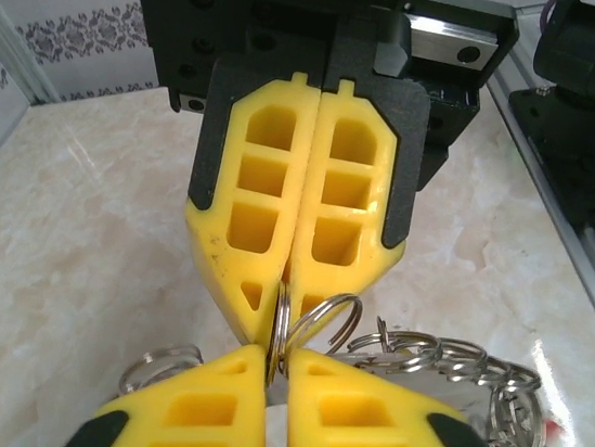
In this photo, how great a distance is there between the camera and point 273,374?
0.091 metres

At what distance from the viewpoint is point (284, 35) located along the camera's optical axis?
0.348 feet

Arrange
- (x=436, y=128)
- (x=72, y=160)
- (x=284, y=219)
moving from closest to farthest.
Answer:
(x=284, y=219) → (x=436, y=128) → (x=72, y=160)

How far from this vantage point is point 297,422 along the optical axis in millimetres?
62

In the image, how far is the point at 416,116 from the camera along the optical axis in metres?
0.102

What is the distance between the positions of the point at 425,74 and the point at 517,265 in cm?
28.5

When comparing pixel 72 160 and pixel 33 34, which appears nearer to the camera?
pixel 72 160

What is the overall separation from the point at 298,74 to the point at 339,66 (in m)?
0.010

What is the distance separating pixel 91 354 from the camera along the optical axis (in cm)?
37.1

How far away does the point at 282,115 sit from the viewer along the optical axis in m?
0.101

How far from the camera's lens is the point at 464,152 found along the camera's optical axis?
460 mm

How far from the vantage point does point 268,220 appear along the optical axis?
0.099 m

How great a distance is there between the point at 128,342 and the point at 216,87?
33.5cm

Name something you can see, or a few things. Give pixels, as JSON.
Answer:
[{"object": "keyring", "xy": [282, 330]}]

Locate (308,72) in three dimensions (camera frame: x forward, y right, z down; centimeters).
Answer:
(10.2, 0.3, -3.7)

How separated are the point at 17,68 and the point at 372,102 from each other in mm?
825

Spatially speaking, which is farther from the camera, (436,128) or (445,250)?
(445,250)

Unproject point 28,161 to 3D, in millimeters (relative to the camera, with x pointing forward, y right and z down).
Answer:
(592, -389, -90)
